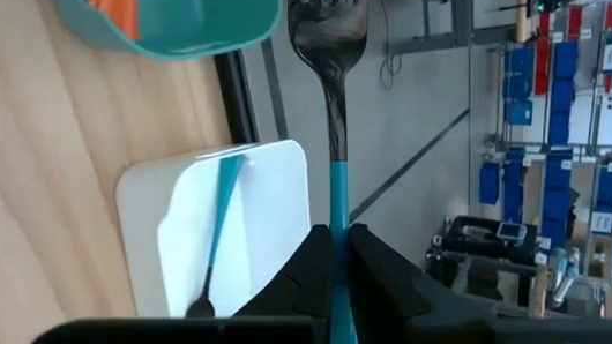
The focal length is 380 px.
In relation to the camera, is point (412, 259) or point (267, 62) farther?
point (412, 259)

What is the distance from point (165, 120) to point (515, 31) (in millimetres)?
2399

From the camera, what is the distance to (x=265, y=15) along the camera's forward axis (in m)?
0.291

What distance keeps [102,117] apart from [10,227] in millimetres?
90

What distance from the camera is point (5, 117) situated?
22.0 cm

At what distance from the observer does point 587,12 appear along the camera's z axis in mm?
4380

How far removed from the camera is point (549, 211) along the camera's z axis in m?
4.852

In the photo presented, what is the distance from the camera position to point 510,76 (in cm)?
492.4

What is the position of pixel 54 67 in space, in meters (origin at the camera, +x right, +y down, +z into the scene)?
(-0.161, -0.067, 0.239)

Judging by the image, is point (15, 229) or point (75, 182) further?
point (75, 182)

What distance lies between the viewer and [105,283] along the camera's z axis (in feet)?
0.903

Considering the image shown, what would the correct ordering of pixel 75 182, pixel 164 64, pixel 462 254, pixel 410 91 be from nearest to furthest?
pixel 75 182
pixel 164 64
pixel 410 91
pixel 462 254

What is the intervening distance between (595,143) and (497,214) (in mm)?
1456

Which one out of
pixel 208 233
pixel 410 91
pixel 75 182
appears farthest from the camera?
pixel 410 91

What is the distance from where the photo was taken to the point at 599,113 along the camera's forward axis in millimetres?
4517

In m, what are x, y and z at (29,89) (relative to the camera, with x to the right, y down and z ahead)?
(-0.170, -0.051, 0.229)

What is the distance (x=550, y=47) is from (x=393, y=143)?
131.14 inches

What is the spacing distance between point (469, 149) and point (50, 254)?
492.8 cm

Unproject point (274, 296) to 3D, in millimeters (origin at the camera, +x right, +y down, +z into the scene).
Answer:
(-5, 21, 64)

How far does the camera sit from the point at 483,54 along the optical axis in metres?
4.706

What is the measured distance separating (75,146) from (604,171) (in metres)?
5.794

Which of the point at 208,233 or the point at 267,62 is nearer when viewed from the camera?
the point at 208,233

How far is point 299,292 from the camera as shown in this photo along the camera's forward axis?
6.6 cm
